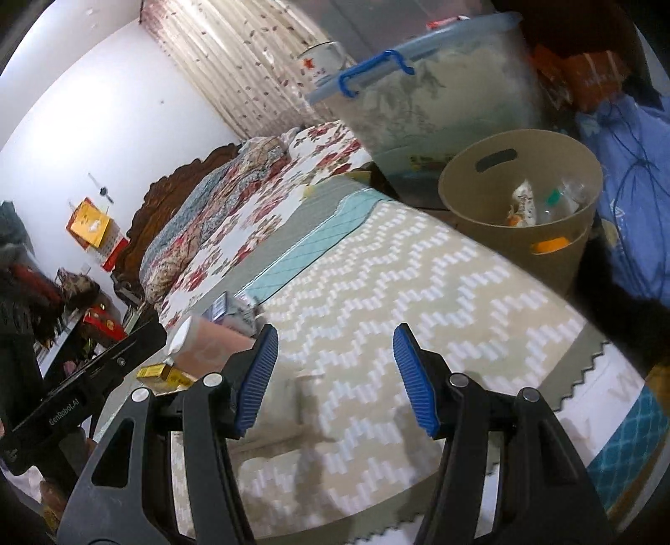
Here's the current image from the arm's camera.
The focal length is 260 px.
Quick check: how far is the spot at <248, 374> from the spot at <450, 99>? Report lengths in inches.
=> 17.8 inches.
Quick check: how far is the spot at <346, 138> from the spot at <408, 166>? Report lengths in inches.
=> 23.0 inches.
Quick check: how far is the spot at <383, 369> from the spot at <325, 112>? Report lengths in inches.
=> 64.2 inches.
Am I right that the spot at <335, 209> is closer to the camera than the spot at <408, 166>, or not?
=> Yes.
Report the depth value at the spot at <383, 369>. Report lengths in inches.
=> 6.8 inches.
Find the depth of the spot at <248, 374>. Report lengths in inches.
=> 3.2 inches.
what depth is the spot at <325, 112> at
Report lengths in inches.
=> 55.4 inches.
